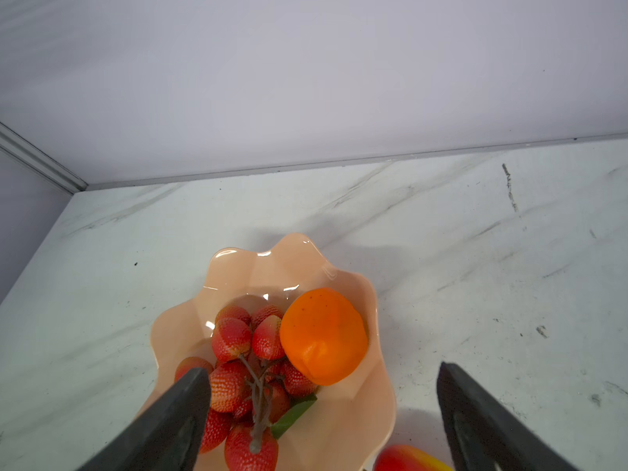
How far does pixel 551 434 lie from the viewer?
0.218 m

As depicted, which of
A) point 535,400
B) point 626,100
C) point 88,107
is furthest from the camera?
point 88,107

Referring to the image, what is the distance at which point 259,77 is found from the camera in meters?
0.352

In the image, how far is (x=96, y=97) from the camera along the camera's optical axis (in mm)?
422

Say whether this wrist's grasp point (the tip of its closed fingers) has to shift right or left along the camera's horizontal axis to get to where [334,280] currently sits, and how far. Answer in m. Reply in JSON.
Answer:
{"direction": "right", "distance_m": 0.021}

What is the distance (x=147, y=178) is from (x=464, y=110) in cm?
61.4

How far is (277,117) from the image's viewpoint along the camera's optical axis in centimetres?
40.1

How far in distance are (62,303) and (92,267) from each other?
66 millimetres

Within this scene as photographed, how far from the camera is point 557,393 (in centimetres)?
22.8

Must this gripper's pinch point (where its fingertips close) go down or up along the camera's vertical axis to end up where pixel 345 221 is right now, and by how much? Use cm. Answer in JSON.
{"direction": "up", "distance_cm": 6.7}

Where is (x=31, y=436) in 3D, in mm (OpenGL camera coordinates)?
(-358, -238, -351)

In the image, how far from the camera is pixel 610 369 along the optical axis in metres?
0.225

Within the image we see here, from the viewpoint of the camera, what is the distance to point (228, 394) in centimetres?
22.7

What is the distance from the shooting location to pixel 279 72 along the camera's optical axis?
1.123 feet

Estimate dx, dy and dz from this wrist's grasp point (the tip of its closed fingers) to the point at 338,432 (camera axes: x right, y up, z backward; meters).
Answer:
(0.020, -0.112, -0.139)

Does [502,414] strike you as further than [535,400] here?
No

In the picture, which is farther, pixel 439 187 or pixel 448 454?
pixel 439 187

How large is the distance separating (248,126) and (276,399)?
0.362 m

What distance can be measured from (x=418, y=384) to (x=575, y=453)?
120 millimetres

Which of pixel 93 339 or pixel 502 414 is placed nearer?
pixel 502 414

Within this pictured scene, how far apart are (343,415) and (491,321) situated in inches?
6.68

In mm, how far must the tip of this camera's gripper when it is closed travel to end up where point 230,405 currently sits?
173

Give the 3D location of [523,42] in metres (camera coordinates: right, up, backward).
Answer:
(0.225, 0.194, -0.272)

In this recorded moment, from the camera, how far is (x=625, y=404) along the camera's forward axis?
0.213m

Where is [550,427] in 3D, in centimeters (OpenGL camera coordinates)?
(19.7, -14.9, -22.0)

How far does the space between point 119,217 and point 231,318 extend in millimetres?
405

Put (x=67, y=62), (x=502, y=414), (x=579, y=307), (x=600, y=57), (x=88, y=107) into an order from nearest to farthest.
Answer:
(x=502, y=414) < (x=579, y=307) < (x=600, y=57) < (x=67, y=62) < (x=88, y=107)
